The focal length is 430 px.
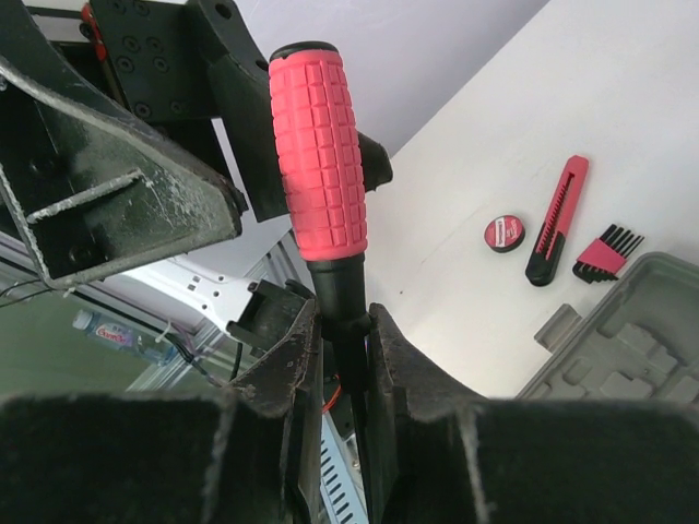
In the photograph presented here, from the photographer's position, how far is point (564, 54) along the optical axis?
22.62 inches

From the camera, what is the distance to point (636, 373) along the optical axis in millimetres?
323

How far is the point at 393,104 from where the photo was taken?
71.5 cm

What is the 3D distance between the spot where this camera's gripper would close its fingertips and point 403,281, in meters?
0.396

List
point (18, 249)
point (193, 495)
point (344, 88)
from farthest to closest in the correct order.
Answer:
point (18, 249), point (344, 88), point (193, 495)

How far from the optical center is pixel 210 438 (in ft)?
0.106

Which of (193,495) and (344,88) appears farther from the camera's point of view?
(344,88)

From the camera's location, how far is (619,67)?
50.2 cm

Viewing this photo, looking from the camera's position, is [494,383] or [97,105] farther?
[494,383]

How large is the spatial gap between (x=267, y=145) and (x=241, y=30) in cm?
5.5

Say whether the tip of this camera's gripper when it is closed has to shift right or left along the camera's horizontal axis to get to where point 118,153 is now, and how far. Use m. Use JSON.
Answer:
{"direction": "left", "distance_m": 0.062}

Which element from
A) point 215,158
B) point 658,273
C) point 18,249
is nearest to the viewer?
point 215,158

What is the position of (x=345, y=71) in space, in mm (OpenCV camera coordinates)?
(-11, -296, 659)

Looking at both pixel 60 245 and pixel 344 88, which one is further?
pixel 60 245

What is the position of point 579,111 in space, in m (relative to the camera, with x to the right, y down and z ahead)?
(0.271, -0.180, 0.506)

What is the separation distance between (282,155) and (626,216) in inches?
15.95

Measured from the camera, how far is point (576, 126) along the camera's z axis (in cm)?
49.8

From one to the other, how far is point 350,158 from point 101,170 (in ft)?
0.245

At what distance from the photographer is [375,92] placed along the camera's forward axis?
0.693 m

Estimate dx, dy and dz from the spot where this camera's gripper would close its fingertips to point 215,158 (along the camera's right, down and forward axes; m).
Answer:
(-0.063, -0.065, 0.051)

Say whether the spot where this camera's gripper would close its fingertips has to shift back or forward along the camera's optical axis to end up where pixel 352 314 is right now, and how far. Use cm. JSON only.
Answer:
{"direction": "back", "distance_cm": 2.8}

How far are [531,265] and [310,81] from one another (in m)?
0.371

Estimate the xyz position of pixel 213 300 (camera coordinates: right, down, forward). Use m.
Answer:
(-0.146, 0.041, 0.446)

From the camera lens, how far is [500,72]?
63.8 cm

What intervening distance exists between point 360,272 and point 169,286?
0.395 m

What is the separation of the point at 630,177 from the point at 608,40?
232 mm

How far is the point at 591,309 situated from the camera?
14.97 inches
